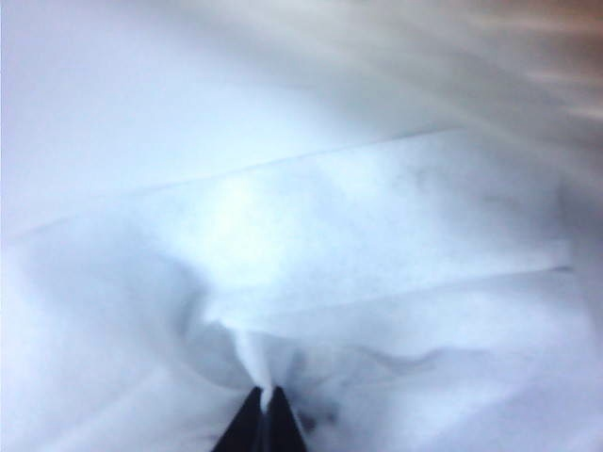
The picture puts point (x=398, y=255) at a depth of 0.113 meters.
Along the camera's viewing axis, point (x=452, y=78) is 0.124 meters out.
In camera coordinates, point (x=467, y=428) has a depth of 0.105 meters.
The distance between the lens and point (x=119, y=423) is 0.110 meters.
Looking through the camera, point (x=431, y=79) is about 0.124 meters away.
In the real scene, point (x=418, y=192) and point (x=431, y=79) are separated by 0.035 meters, point to point.
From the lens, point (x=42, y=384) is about 0.111 meters away.
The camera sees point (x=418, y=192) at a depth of 0.116 meters.
